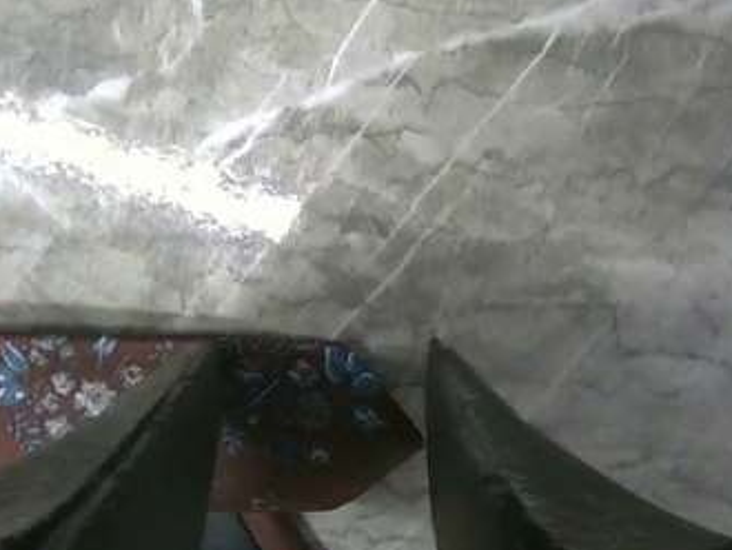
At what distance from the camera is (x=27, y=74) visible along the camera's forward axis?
0.486 feet

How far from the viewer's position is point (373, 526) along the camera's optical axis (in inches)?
6.47

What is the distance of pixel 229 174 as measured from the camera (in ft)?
0.483

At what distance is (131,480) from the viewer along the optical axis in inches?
3.59

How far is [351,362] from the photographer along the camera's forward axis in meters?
0.151

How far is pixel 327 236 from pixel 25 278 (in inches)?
2.32

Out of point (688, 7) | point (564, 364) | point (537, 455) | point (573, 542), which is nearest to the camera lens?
point (573, 542)

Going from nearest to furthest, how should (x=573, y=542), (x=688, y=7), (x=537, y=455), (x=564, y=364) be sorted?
(x=573, y=542) < (x=537, y=455) < (x=688, y=7) < (x=564, y=364)

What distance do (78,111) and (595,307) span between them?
9.3 centimetres

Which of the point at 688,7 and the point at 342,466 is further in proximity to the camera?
the point at 342,466

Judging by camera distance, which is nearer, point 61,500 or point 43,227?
point 61,500

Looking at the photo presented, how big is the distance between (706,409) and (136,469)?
9.6cm

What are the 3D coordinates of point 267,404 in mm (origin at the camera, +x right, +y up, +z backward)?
(-18, -23, -155)

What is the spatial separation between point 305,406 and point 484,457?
6.3 centimetres

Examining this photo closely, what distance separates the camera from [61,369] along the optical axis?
0.518ft

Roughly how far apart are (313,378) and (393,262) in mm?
25

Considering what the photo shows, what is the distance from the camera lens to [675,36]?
0.420ft

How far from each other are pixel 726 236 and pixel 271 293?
75mm

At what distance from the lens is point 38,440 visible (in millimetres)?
162

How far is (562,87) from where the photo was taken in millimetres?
133

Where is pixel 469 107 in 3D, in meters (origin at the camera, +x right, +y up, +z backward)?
(0.016, 0.026, -0.137)

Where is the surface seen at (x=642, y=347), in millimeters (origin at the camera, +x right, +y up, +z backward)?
(45, -12, -144)

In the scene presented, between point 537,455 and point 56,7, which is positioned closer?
point 537,455
